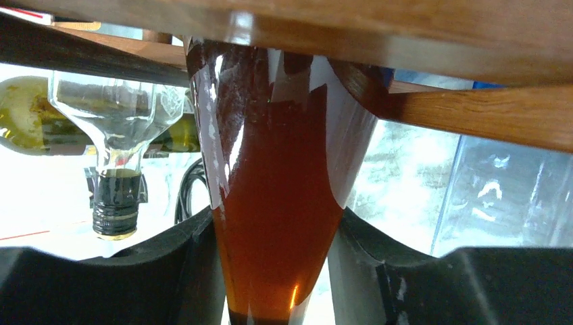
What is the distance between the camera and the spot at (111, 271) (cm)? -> 4.4 centimetres.
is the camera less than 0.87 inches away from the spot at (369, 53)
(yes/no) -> No.
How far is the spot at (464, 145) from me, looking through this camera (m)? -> 0.187 metres.
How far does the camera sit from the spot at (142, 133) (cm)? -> 19.2 centimetres.
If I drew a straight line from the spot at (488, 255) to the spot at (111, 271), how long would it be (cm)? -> 5.1 centimetres.
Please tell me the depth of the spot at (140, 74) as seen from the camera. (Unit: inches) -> 4.0 inches.
